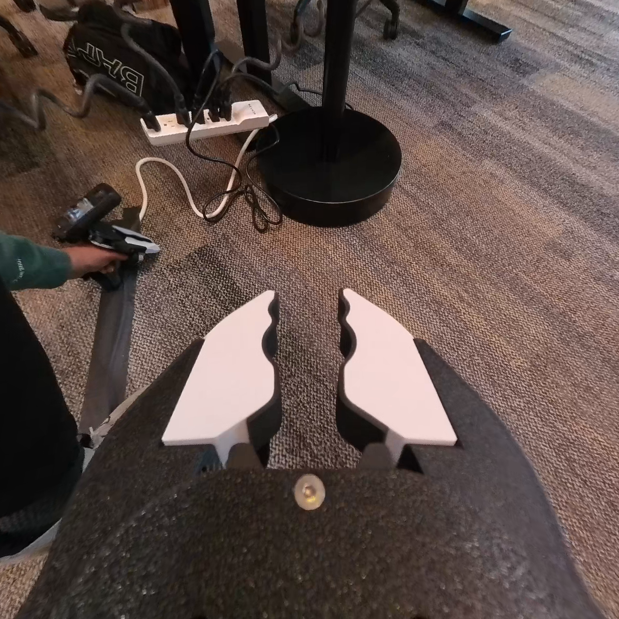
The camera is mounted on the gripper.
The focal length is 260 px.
**Question:** does the white power strip at 208,124 sit further than 34 in away from the lens
Format: JSON
**Answer:** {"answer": false}

**Question:** What distance is there between point 255,412 and the white power strip at 208,124, in inches? Format: JSON
**Answer:** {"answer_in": 26.2}

**Question:** is the black bag at 117,67 further away than 70 in from cam
Format: JSON
**Answer:** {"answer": false}

**Question:** What is the true 3D distance from the black bag at 117,67 to point 255,431, in inches? Format: JSON
**Answer:** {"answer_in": 41.3}

**Question:** Could you estimate how far point 589,449 is from the camera, in inches? Format: JSON
**Answer:** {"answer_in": 18.6}

